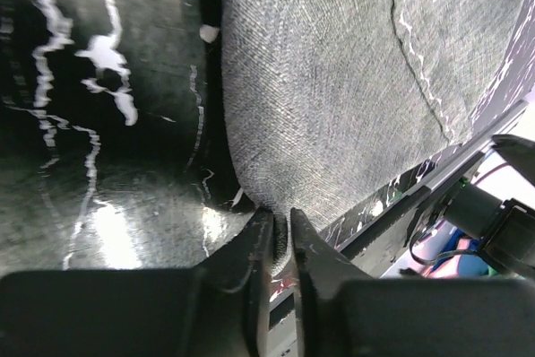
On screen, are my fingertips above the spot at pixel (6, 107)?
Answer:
No.
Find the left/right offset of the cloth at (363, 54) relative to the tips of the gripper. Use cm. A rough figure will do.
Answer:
4 cm right, roughly.
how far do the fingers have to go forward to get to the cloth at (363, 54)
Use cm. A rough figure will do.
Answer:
Around 6 cm forward.
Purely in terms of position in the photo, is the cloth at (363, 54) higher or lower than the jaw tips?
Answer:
In the photo, the cloth at (363, 54) appears higher than the jaw tips.
